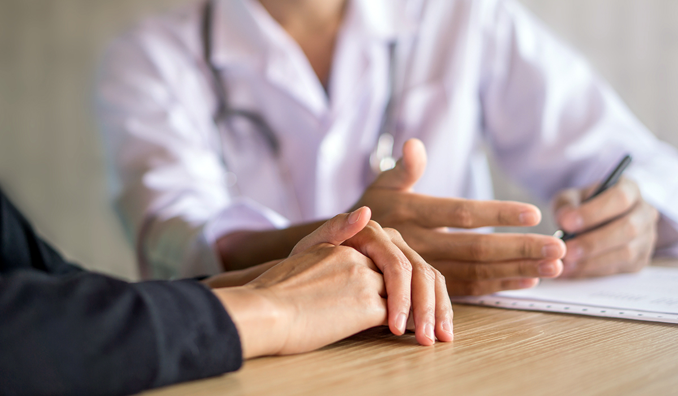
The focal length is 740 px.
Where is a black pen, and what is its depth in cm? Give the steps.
Location: (600, 190)
Opposite edges: (560, 239), (630, 156)
Size in the image = √((630 - 560)² + (239 - 156)²) = 109 px
Physical size ≈ 11.5 cm
Distance from the camera = focal length · physical size / size in the image = 740 · 11.5 / 109 = 78.1 cm
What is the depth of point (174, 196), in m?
0.942
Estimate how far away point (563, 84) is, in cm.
105.5
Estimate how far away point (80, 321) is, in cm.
43.4
